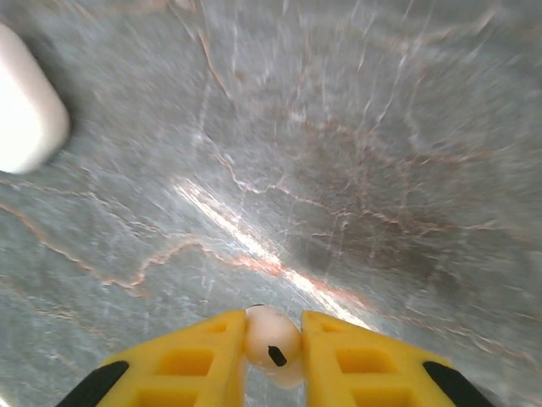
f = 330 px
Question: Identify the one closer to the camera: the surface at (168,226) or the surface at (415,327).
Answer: the surface at (415,327)

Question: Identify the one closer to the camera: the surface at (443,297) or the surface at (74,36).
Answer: the surface at (443,297)

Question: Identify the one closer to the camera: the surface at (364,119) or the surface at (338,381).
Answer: the surface at (338,381)

